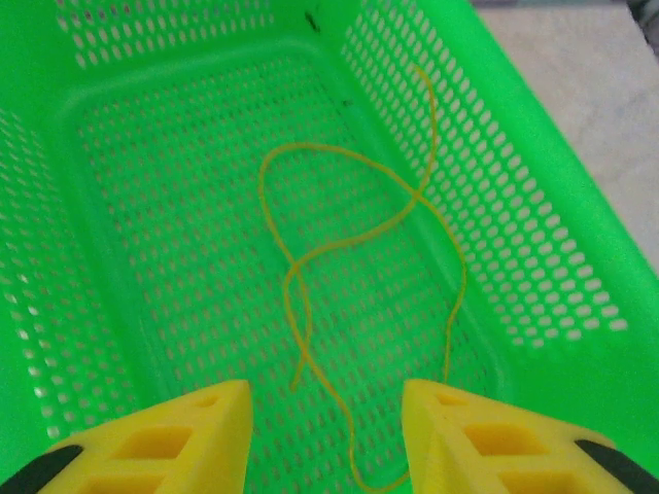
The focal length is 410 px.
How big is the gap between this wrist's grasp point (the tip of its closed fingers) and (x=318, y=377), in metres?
0.144

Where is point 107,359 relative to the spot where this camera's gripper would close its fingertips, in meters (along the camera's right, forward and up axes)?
(-0.103, 0.097, -0.018)

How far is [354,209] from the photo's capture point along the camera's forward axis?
27.0 cm

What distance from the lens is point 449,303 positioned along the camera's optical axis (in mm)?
260

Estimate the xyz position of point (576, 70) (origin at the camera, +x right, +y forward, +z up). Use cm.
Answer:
(22.9, 36.2, 16.1)

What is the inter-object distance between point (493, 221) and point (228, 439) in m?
0.203

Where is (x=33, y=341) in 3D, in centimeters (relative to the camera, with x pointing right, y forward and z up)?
(-10.6, 14.6, -3.4)

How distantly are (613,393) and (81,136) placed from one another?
327 mm

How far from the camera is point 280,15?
0.288 m

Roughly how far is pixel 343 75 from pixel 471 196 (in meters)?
0.134

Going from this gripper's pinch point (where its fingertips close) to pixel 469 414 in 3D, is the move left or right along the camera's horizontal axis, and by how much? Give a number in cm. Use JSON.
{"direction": "right", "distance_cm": 2.5}

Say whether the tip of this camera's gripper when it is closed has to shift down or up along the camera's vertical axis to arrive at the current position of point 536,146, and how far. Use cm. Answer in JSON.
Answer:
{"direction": "up", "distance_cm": 8.6}

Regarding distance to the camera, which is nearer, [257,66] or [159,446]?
[159,446]

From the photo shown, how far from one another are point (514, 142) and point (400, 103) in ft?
0.282

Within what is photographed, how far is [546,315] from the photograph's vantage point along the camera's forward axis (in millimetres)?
222

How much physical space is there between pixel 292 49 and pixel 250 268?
17.1 centimetres

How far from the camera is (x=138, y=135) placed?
25.9 centimetres

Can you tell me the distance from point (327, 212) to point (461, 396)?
0.638 ft

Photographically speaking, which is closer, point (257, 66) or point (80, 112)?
point (80, 112)

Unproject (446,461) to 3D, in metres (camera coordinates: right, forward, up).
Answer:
(0.020, 0.065, -0.034)

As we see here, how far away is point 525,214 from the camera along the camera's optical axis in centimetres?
21.5

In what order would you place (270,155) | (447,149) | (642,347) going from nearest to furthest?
1. (642,347)
2. (447,149)
3. (270,155)

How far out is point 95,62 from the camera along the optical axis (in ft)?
0.831

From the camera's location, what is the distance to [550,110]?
0.341 meters

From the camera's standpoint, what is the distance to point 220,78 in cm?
28.3

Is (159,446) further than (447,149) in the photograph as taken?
No

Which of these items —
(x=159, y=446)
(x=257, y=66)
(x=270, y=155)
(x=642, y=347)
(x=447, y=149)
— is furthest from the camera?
(x=257, y=66)
